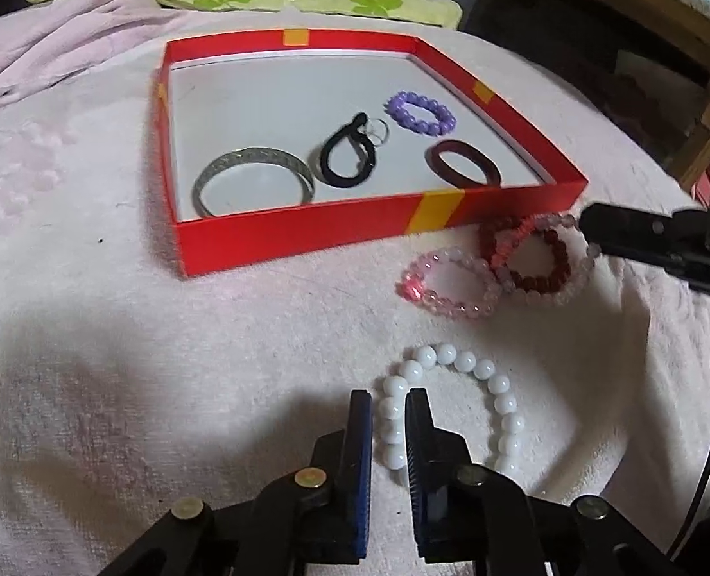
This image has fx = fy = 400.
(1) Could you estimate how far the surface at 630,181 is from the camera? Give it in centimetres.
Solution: 34.9 cm
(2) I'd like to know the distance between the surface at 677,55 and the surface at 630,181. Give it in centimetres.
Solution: 57.4 cm
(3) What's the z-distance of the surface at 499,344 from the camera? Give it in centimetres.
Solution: 17.4 cm
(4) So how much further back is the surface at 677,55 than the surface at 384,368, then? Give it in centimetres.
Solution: 36.3 cm
